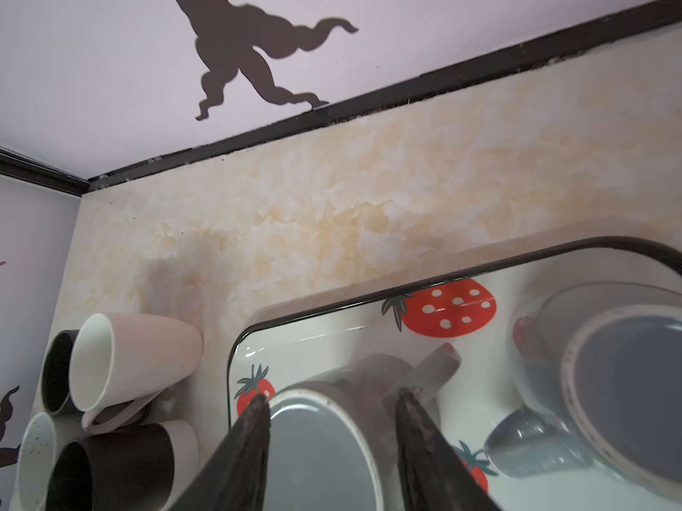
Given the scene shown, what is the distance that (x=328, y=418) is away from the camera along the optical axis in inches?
5.07

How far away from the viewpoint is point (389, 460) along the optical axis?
0.403 ft

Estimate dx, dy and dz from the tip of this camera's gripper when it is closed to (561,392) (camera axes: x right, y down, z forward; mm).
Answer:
(81, -2, 8)

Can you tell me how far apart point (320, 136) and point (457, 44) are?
150 mm

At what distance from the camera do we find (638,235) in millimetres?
181

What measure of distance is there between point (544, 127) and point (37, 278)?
0.878 meters

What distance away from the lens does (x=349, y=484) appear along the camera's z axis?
12.1 cm

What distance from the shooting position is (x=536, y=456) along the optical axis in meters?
0.126

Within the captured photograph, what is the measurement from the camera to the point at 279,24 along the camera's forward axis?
257 mm

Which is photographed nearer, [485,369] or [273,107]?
[485,369]

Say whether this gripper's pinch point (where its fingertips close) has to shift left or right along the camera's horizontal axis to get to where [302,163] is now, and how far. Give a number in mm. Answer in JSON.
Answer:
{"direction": "left", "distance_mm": 39}

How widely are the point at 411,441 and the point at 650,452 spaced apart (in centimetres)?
7.7

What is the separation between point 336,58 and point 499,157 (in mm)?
181

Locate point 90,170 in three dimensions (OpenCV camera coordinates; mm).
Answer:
(-528, -168, 575)

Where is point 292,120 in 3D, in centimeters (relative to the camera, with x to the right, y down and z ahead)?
(-6.2, -16.1, 35.5)

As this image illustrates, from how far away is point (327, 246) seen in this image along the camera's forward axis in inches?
11.14

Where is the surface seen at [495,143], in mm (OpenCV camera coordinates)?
(120, -82, 226)

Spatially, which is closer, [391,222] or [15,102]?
[391,222]

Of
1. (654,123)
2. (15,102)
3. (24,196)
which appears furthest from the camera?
(24,196)

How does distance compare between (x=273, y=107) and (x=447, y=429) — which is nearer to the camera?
(x=447, y=429)

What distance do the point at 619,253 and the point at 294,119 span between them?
12.99 inches

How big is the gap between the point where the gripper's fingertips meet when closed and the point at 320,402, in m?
0.039

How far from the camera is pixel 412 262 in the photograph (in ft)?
0.791

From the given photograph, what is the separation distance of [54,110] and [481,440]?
2.105 ft

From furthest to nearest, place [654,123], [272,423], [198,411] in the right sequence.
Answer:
[198,411] > [654,123] > [272,423]

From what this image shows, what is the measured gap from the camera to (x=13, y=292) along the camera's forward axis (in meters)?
0.548

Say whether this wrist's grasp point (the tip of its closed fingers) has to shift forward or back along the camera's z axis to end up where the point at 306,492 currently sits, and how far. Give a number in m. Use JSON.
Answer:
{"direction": "forward", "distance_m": 0.031}
